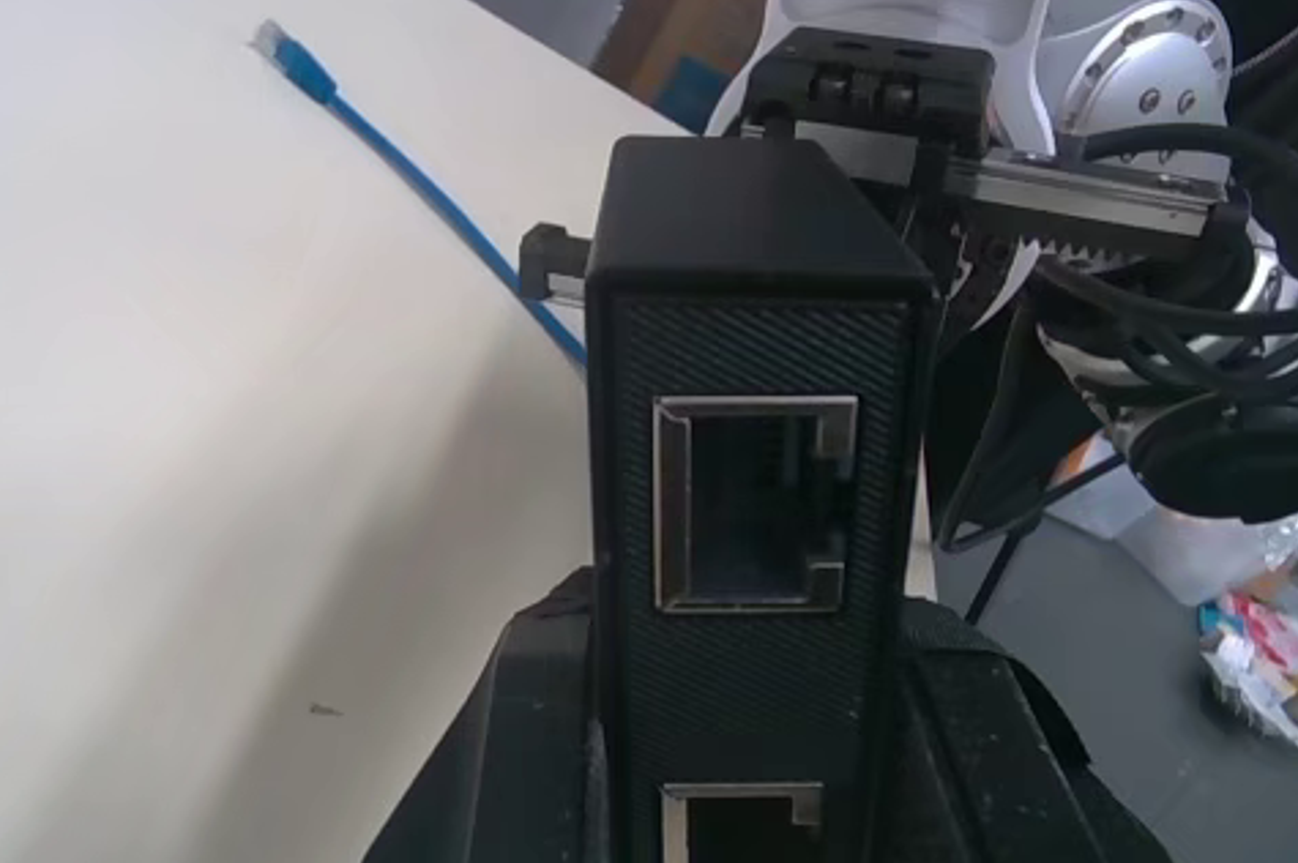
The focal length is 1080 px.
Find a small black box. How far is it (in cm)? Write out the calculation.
Pixel: (758, 533)
Edges: (597, 565), (903, 565)
Size in pixels = 903 - 597 = 306 px
Physical size ≈ 2.1 cm
Depth = focal length × physical size / size in pixels = 1080 × 2.1 / 306 = 7.4 cm
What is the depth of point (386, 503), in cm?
27.2
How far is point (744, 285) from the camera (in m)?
0.068
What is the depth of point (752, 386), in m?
0.069
